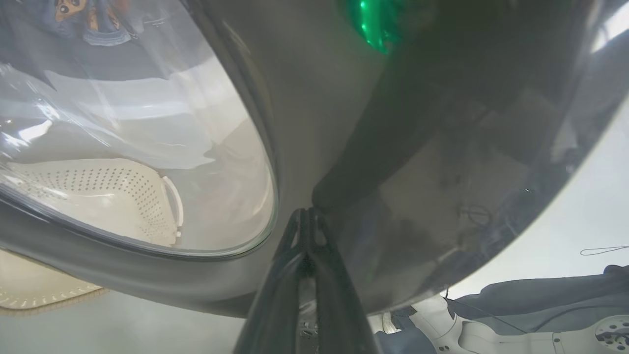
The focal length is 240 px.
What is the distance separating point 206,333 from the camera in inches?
20.22

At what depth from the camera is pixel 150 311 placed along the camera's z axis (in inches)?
18.27

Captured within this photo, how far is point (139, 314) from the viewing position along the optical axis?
45.1 cm

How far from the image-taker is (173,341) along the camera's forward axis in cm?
46.8

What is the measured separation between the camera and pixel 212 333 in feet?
1.704

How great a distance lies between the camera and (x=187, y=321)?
0.499 metres

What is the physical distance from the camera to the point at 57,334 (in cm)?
36.2

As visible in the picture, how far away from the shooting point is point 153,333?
45.2 cm
